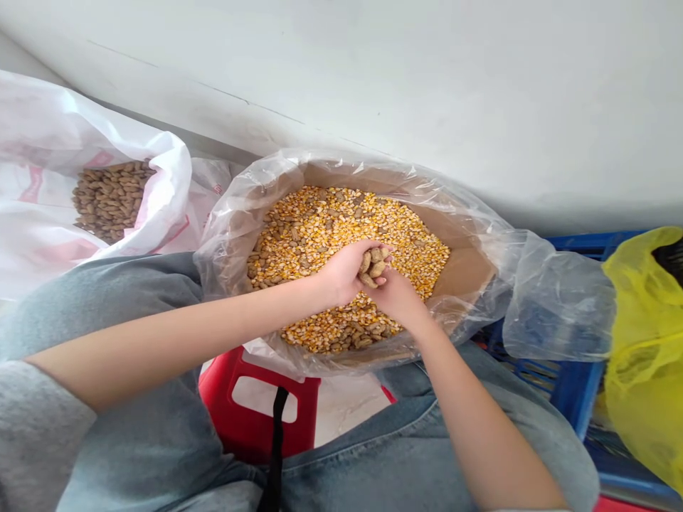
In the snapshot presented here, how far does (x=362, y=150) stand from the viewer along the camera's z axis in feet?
1.286

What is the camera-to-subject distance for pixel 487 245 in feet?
1.380

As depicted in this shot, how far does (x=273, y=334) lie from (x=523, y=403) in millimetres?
344

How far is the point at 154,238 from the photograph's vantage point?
315mm

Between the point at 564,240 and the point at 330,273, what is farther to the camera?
the point at 564,240

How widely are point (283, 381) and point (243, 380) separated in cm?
17.9

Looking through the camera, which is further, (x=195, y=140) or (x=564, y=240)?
(x=195, y=140)

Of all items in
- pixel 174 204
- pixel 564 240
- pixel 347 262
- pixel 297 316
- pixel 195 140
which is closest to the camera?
pixel 297 316

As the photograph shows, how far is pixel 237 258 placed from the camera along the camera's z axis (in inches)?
13.37

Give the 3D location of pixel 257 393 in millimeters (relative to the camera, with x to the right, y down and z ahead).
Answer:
(-232, 502, 603)

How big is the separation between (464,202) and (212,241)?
42.8cm

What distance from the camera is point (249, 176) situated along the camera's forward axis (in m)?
0.329

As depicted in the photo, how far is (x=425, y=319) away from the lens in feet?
0.861

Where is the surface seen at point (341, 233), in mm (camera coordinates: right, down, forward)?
(-2, -60, 460)

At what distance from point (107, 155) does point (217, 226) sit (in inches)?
15.75

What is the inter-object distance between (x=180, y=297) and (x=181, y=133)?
58.7 centimetres

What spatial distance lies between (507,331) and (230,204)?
0.474m

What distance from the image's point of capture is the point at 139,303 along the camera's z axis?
0.174 metres

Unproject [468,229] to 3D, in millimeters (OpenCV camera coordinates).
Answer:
(238, -67, 448)

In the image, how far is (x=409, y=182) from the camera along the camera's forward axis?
417 millimetres

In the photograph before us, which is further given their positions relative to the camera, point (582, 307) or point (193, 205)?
point (193, 205)

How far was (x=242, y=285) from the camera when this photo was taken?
1.166 feet

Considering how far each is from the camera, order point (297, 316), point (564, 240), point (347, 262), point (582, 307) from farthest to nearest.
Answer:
point (564, 240)
point (582, 307)
point (347, 262)
point (297, 316)
